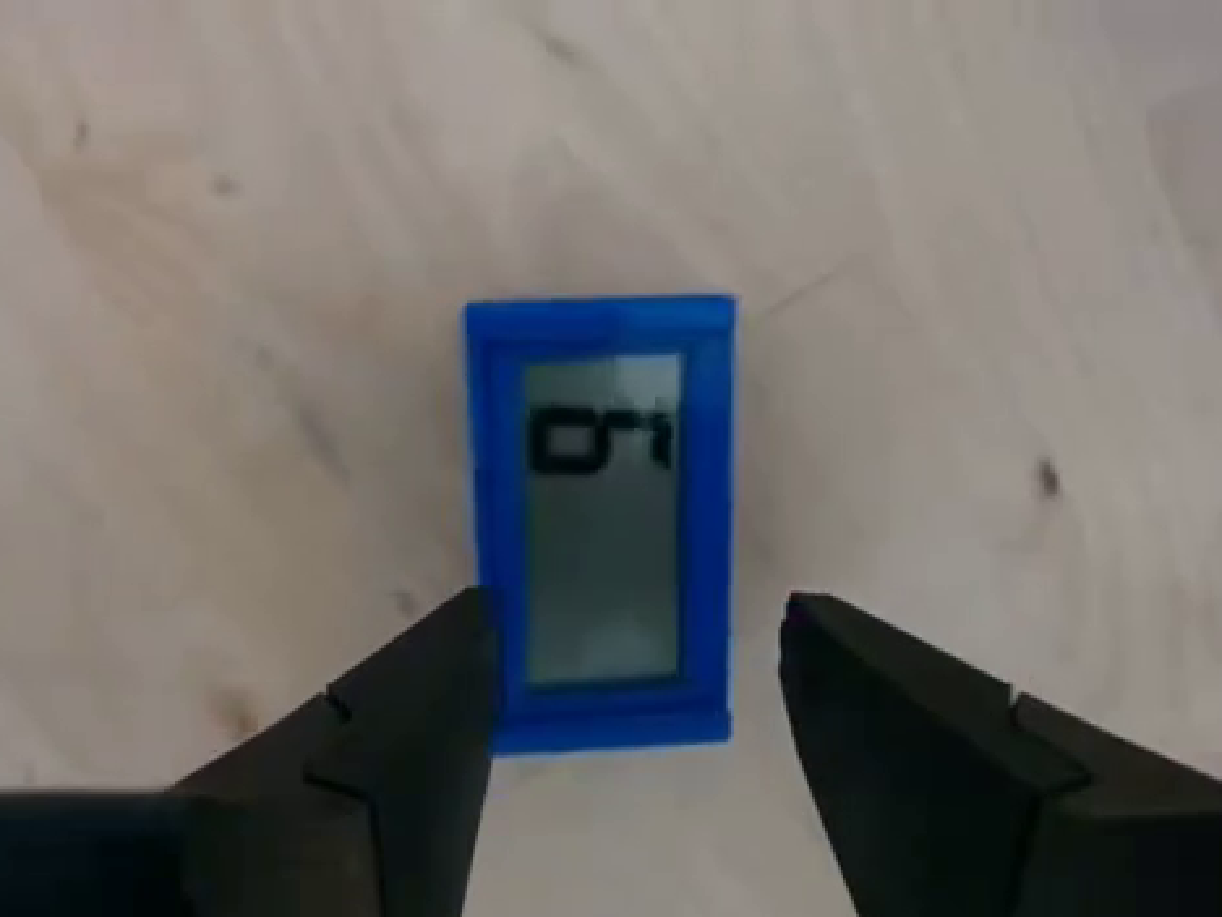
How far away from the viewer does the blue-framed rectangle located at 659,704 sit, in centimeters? about 12.5 cm
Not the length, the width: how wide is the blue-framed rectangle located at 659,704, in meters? about 0.036 m
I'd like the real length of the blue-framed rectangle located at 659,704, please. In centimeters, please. about 6.4 cm
